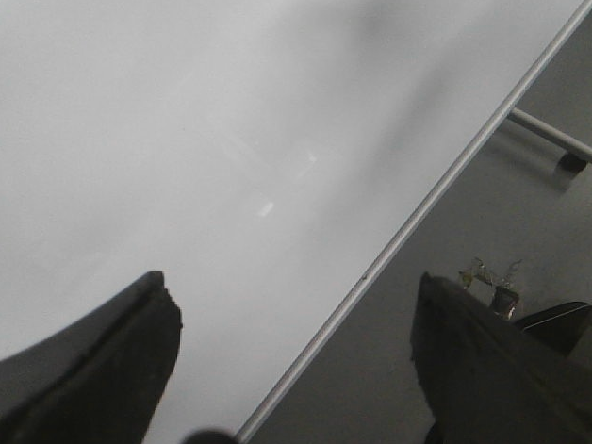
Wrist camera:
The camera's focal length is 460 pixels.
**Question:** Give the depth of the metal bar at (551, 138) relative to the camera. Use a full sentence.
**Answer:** The distance between the lens and the metal bar at (551, 138) is 112.3 centimetres.

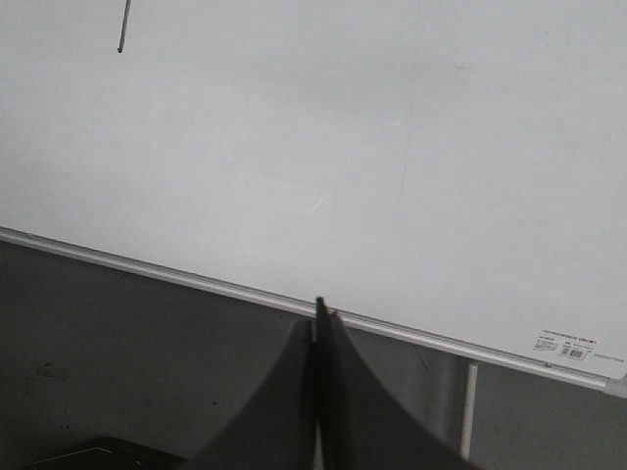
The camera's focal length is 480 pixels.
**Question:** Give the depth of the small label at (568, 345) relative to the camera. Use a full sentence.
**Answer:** The distance between the lens and the small label at (568, 345) is 43.7 centimetres.

